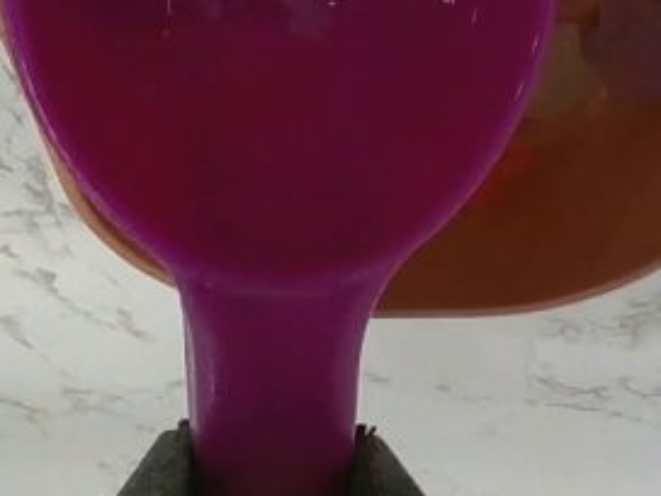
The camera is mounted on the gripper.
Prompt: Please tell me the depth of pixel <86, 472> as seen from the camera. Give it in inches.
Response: 13.4

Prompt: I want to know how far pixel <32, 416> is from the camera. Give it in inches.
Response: 11.9

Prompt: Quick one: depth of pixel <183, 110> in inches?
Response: 3.8

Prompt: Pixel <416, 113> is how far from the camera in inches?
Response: 3.9

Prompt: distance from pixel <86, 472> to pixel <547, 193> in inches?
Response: 9.0

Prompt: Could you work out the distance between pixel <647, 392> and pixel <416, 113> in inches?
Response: 8.3

